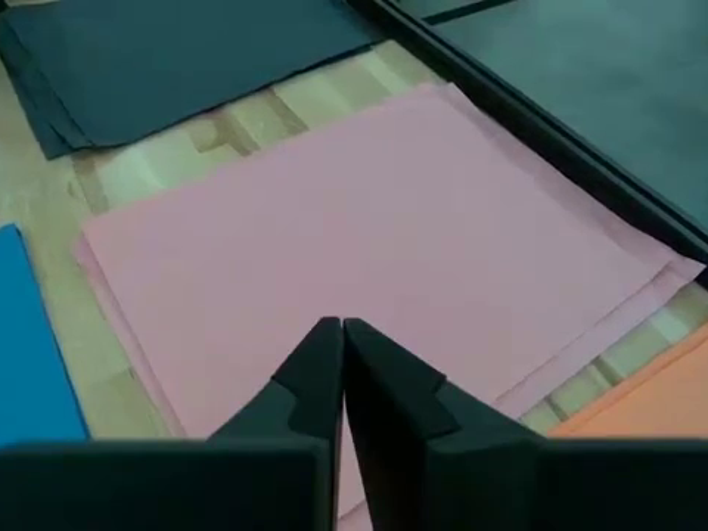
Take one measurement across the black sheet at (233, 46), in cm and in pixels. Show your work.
Real size ≈ 32.8 cm
Endpoints: (15, 85), (365, 23)
Size in pixels = √((365 − 15)² + (85 − 23)²) = 355 px
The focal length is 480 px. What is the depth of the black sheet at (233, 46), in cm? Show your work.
Distance from the camera = focal length × real size / size in pixels = 480 × 32.8 / 355 = 44.3 cm
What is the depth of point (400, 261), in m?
0.307
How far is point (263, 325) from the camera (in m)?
0.281
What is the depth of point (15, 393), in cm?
25.5
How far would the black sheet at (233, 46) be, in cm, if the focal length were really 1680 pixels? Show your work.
Distance from the camera = focal length × real size / size in pixels = 1680 × 32.8 / 355 = 155.2 cm
